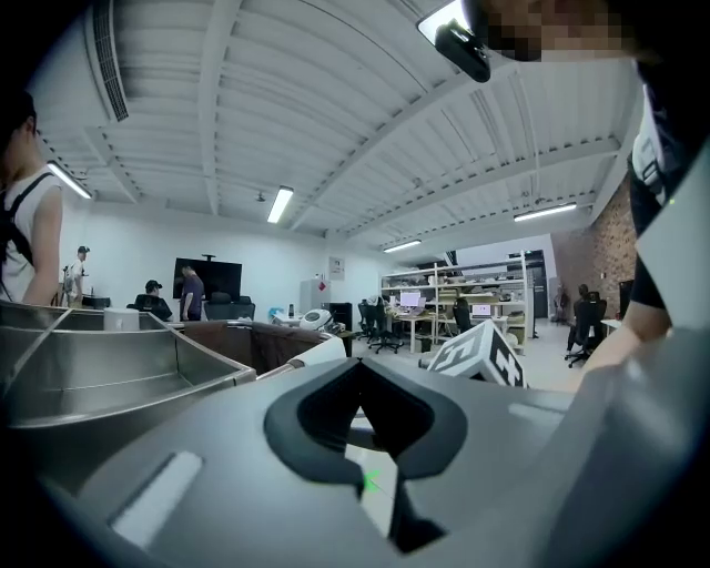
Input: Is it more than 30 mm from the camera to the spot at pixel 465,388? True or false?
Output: True
